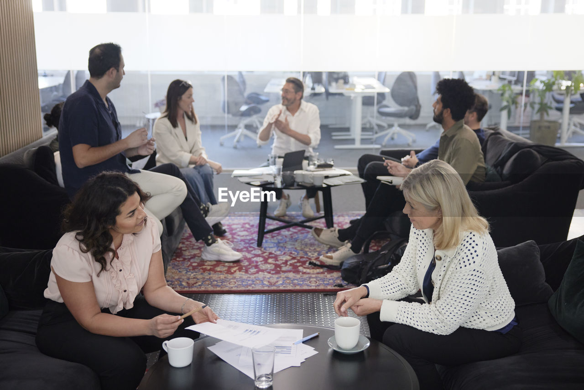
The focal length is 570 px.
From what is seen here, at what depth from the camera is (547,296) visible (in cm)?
234

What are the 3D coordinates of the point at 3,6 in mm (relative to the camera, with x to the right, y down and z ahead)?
(-1945, -1269, 3855)

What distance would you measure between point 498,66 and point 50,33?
5.32 meters

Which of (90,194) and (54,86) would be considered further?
(54,86)

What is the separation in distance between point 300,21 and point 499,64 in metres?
2.47

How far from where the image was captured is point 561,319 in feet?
7.07

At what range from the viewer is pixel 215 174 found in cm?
726

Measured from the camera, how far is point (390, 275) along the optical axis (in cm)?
224

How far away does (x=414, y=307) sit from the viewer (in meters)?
2.03

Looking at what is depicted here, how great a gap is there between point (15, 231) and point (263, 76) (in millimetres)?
4198

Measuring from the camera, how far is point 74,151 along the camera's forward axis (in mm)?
3162

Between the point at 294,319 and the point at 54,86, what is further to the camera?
the point at 54,86

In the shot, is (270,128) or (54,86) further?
(54,86)

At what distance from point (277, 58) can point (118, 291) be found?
518 centimetres

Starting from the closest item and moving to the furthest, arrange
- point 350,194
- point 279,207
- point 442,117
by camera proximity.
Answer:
point 442,117
point 279,207
point 350,194

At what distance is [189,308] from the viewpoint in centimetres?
210

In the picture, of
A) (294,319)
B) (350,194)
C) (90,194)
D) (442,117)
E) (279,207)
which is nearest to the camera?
(90,194)

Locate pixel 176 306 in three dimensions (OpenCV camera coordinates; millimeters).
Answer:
(-437, 422, 2172)

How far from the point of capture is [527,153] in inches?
148

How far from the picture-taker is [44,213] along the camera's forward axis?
3.30m

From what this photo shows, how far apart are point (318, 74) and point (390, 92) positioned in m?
0.93

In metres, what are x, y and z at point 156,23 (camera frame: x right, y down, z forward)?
(-1.58, -2.00, 6.68)

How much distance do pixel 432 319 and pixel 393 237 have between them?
2.00m
